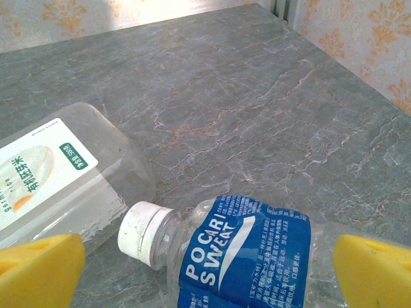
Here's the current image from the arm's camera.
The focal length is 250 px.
Prompt: how much do we shift the wrist sideways to center the fingers on the blue-label bottle at <244, 256>
I need it in inches.
Response: 0.6 inches to the right

Prompt: Tell me how much farther the gripper must advance to line up with the white-label bottle at <45, 170>.
A) 3.3 inches B) 2.2 inches
Response: B)

Prompt: The white-label bottle at <45, 170> - right of the hand or not?
A) Yes B) No
Response: B)

Prompt: In the wrist camera, up or down from the end effector centerline, how far is the blue-label bottle at <244, 256>, in inches?
Response: 0.3 inches down

